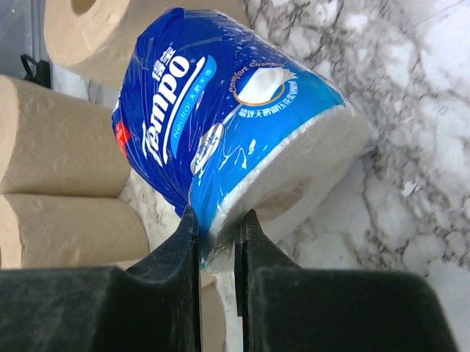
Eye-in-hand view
Question: Which arrow key, left or right, moves a cursor on this image from the tan roll seen at (59, 149) toward the blue-and-white paper towel roll seen at (228, 125)?
Answer: right

Question: Nudge the blue-and-white paper towel roll seen at (228, 125) a little leftward in the picture: are the tan roll seen at (59, 149) and the blue-and-white paper towel roll seen at (228, 125) then further apart or closer together?
Answer: closer together

Question: For a time-of-flight sensor at the lens, would the blue-and-white paper towel roll seen at (228, 125) or the tan roll seen at (59, 149) return its echo earlier? Answer the tan roll seen at (59, 149) or the blue-and-white paper towel roll seen at (228, 125).
Answer: the blue-and-white paper towel roll

